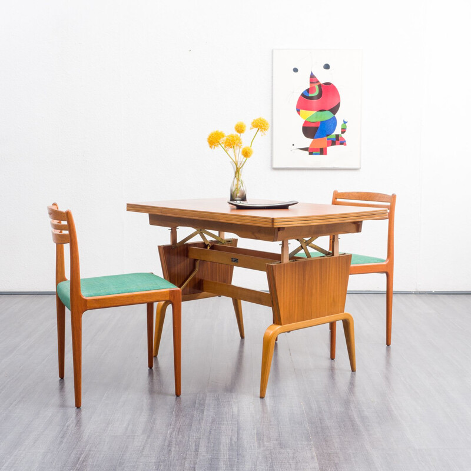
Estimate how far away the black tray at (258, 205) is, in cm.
232.2
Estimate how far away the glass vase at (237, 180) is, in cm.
260.0
